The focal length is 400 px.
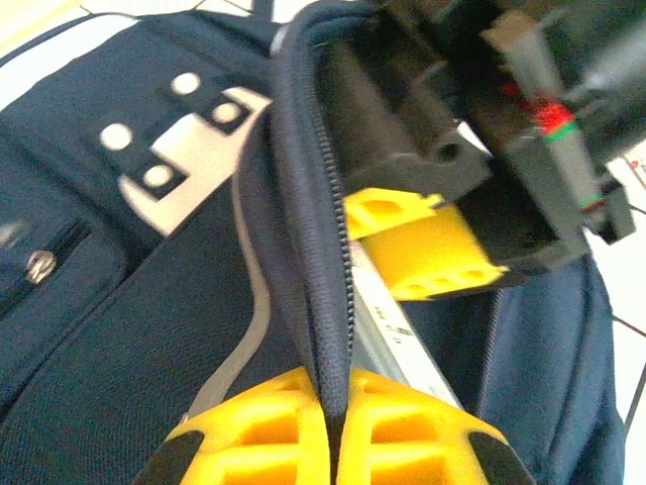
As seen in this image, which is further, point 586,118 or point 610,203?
point 610,203

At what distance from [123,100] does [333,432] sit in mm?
246

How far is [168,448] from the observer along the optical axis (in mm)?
60

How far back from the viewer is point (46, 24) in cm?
40.9

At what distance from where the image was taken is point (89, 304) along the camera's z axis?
7.59 inches

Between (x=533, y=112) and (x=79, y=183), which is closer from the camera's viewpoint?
(x=533, y=112)

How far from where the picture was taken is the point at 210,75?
0.255 metres

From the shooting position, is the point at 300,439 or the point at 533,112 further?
the point at 533,112

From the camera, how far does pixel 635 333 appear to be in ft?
0.895

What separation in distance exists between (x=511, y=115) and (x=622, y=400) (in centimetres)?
25.6

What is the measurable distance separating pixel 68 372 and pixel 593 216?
0.215 metres

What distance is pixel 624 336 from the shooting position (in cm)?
27.2

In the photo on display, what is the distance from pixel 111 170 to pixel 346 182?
179mm

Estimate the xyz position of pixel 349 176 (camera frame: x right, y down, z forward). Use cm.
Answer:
(0.7, -1.7, 9.8)

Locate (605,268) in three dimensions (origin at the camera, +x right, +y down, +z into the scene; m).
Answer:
(0.211, 0.017, 0.294)

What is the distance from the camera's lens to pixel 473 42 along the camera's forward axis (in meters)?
0.092

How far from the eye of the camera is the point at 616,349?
0.879 feet
